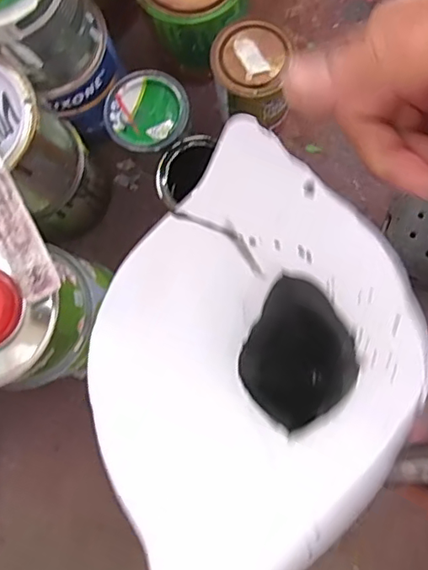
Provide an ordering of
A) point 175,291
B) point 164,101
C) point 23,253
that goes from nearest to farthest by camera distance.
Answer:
point 175,291, point 23,253, point 164,101

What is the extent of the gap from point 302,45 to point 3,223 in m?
0.393

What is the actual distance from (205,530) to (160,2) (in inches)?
16.11

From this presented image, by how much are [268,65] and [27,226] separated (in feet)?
0.788

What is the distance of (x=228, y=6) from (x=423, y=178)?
316 millimetres

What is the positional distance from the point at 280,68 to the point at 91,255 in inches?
10.80

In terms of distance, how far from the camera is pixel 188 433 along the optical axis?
0.268 m

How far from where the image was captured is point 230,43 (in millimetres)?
454

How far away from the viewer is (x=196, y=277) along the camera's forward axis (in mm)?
272

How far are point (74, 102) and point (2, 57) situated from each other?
113mm

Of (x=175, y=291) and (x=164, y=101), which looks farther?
(x=164, y=101)

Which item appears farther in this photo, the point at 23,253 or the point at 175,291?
the point at 23,253

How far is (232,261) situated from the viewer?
27.3cm

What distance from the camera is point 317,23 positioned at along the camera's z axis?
584 mm

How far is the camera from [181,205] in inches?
10.12

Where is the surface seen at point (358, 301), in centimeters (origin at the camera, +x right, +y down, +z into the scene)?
(6.5, 0.7, 24.9)

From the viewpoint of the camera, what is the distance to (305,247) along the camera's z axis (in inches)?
10.25

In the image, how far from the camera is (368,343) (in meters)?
0.248

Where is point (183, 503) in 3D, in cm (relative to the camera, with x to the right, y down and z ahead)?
(-1.2, 8.7, 24.5)

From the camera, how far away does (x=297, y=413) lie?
0.293 m

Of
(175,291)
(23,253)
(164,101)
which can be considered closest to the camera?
(175,291)

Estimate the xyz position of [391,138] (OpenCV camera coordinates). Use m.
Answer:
(0.077, -0.064, 0.232)
